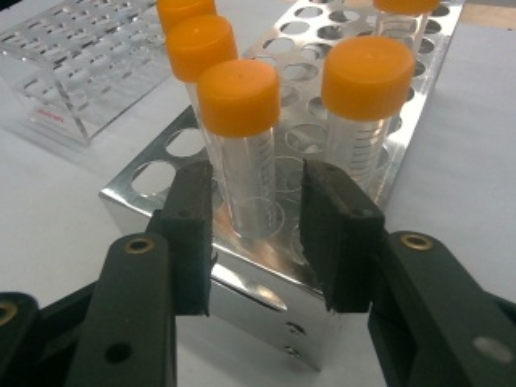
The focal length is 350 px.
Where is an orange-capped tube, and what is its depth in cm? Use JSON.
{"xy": [368, 62], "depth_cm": 8.2}
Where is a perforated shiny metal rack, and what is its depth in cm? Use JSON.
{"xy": [266, 299], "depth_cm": 13.1}
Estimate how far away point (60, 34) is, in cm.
24.7
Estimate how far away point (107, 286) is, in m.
0.06
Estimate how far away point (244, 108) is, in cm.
8.5
